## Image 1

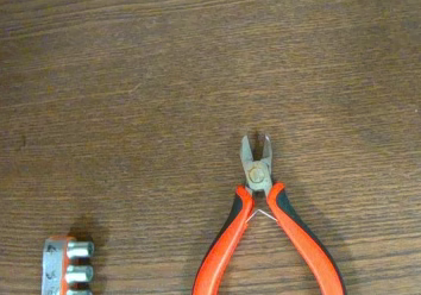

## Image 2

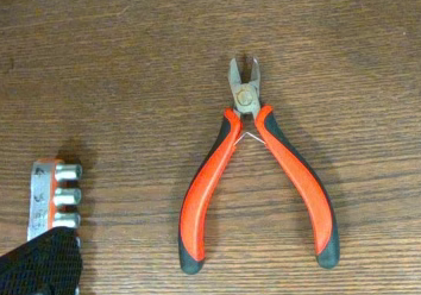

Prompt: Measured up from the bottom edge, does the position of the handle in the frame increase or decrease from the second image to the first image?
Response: decrease

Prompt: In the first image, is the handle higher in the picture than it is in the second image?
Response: no

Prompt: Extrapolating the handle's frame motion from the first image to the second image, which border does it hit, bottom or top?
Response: top

